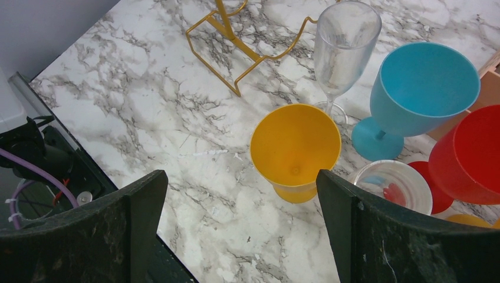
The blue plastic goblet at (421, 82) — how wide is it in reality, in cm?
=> 8.1 centimetres
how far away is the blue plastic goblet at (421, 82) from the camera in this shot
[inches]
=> 11.1 inches
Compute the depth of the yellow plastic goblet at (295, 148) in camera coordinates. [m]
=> 0.316 metres
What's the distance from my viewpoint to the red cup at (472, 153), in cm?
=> 24.6 centimetres
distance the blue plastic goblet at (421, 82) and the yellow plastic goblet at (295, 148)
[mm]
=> 158 millimetres
